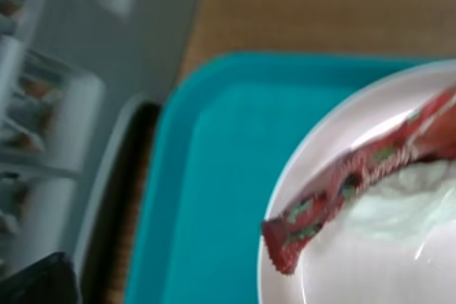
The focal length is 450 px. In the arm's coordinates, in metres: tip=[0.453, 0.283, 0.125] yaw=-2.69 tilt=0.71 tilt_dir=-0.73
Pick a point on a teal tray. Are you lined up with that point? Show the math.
Teal tray: pixel (247, 108)
Going straight down, the gripper lands at: (365, 245)
Offset right in the image ≈ -0.067 m
Offset up in the image ≈ 0.073 m
Image right, in the arm's axes = (cos(yaw), sin(yaw)) = (cos(-2.69), sin(-2.69)) = (-0.900, -0.436)
Image up, in the arm's axes = (-sin(yaw), cos(yaw)) = (0.436, -0.900)
Move = offset right × image right + offset up × image up = -0.067 × (-0.900, -0.436) + 0.073 × (0.436, -0.900) = (0.092, -0.036) m
New position = tip + move = (0.453, 0.283) + (0.092, -0.036) = (0.545, 0.247) m
Length of the move = √(0.092² + (-0.036)²) = 0.099 m
Lined up (within 0.02 m)? 0.099 ≥ 0.02, so no
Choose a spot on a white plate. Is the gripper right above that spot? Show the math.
White plate: pixel (384, 300)
Going straight down, the gripper lands at: (365, 245)
Offset right in the image ≈ 0.007 m
Offset up in the image ≈ -0.024 m
Image right, in the arm's axes = (cos(yaw), sin(yaw)) = (cos(-2.69), sin(-2.69)) = (-0.900, -0.436)
Image up, in the arm's axes = (-sin(yaw), cos(yaw)) = (0.436, -0.900)
Move = offset right × image right + offset up × image up = 0.007 × (-0.900, -0.436) + (-0.024) × (0.436, -0.900) = (-0.017, 0.019) m
New position = tip + move = (0.453, 0.283) + (-0.017, 0.019) = (0.436, 0.302) m
Length of the move = √((-0.017)² + 0.019²) = 0.025 m
Lined up (within 0.02 m)? 0.025 ≥ 0.02, so no
